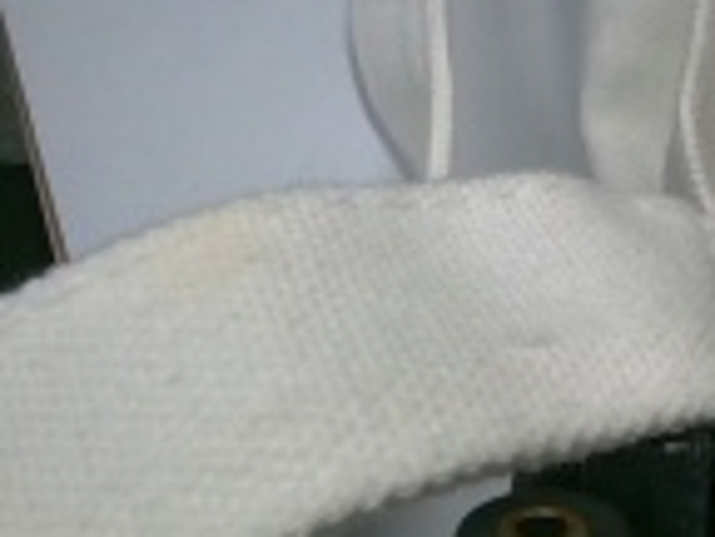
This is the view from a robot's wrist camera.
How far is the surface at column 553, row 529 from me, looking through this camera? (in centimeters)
7.2 cm
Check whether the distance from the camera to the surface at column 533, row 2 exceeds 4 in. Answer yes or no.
yes
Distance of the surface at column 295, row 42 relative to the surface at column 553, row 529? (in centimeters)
14.3 cm
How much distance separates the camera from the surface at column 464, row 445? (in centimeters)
7.8 cm
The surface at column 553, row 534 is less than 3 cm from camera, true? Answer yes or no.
no
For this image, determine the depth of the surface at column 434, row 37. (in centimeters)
18.8 cm
